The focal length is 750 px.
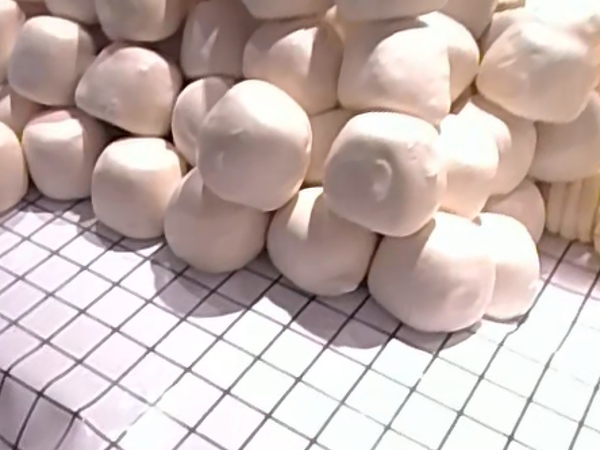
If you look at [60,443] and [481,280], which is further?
[481,280]

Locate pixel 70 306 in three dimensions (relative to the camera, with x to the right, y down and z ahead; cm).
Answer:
(-19.0, 6.7, 61.1)

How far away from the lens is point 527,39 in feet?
2.066

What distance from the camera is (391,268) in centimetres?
59.7

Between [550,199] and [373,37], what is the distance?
0.904 feet

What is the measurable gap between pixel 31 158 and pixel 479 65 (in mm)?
416

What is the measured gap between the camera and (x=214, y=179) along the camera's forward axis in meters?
0.593

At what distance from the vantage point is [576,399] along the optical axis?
0.554 meters

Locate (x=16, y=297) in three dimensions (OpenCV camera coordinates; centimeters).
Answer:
(-24.0, 6.2, 62.0)

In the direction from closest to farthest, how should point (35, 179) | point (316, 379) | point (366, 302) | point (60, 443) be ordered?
point (60, 443) → point (316, 379) → point (366, 302) → point (35, 179)

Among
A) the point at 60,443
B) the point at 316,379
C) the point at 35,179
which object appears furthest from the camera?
the point at 35,179

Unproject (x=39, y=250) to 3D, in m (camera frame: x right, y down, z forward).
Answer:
(-0.237, 0.023, 0.669)

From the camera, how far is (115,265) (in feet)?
2.136

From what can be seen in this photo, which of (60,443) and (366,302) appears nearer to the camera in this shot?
(60,443)

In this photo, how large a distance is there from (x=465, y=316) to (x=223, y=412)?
7.85 inches

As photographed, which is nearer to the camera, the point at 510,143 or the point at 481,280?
the point at 481,280

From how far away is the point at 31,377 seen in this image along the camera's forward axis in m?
0.542

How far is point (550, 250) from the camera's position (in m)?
0.747

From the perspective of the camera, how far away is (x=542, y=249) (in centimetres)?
74.5

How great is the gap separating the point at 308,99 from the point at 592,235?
12.29 inches

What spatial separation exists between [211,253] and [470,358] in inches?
8.92

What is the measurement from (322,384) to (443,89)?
239 mm

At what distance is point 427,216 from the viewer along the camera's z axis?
0.565m
